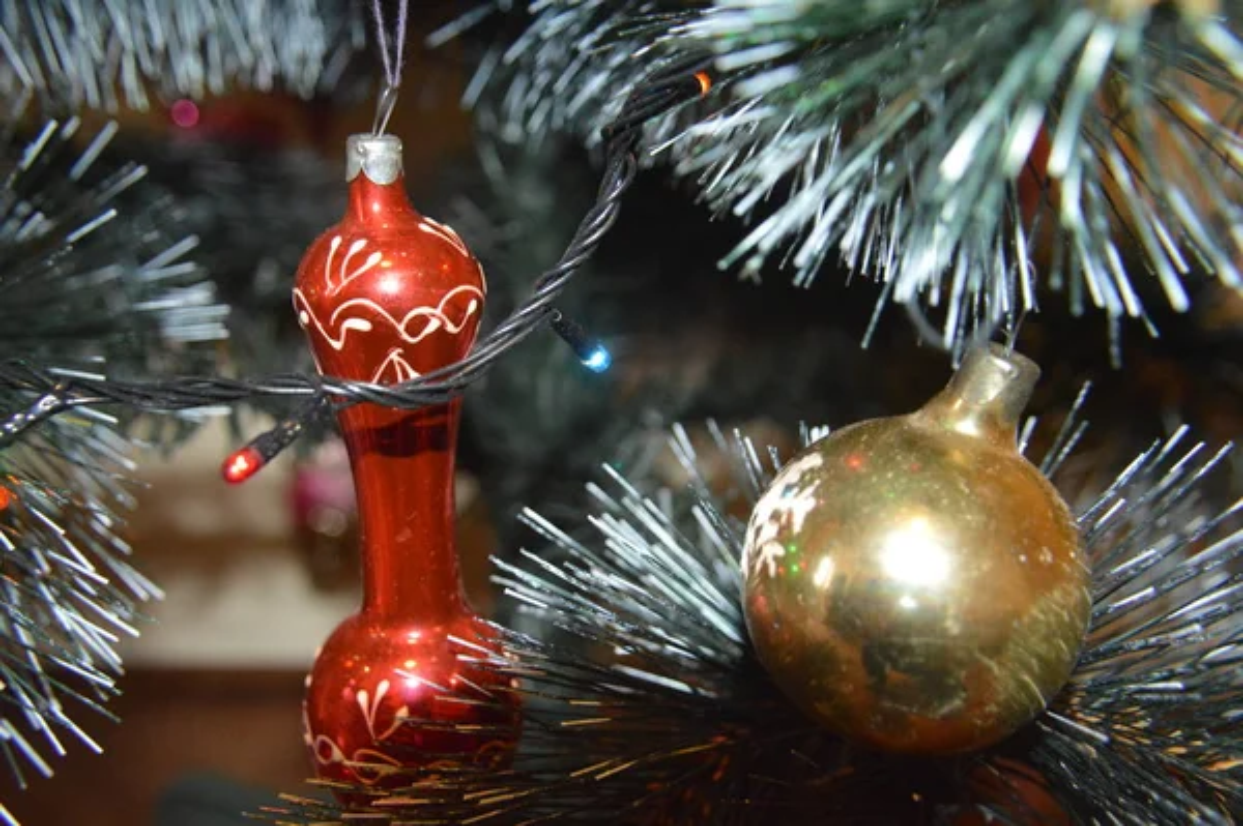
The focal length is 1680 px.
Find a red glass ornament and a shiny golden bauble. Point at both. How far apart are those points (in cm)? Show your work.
Red glass ornament: at (400, 489), depth ≈ 28.3 cm
Shiny golden bauble: at (920, 572), depth ≈ 23.5 cm
Difference across the image ≈ 8.0 cm
Depth difference = 28.3 - 23.5 = 4.8 cm
Distance = √(difference across the image² + depth difference²) = √(8.0² + 4.8²) = 9.3 cm
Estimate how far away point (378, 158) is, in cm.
27.6
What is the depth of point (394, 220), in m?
0.28
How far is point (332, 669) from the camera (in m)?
0.29
